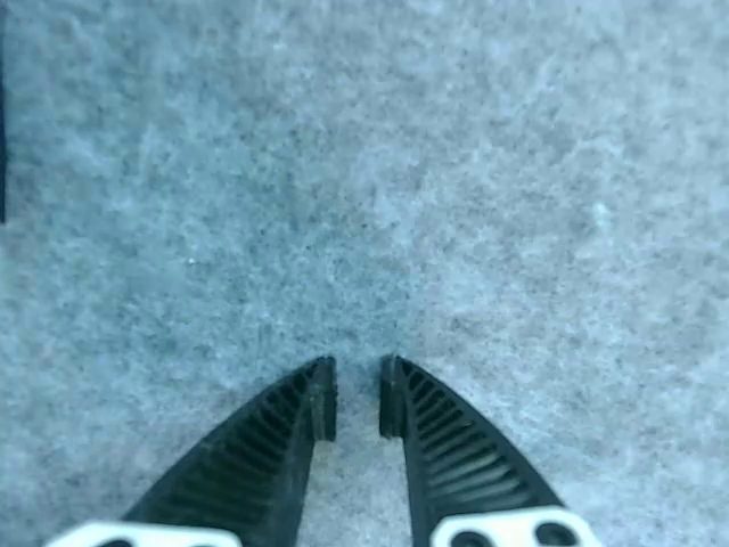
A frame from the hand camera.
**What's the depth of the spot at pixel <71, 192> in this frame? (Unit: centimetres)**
Approximately 11.2 cm.

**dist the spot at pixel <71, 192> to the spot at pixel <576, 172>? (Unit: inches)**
Approximately 4.4 in.

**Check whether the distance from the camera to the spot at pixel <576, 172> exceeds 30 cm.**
No.

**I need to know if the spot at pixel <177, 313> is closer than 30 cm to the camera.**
Yes.

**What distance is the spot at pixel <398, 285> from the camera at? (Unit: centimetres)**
Approximately 11.9 cm.

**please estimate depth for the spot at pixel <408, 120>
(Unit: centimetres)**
Approximately 11.3 cm.

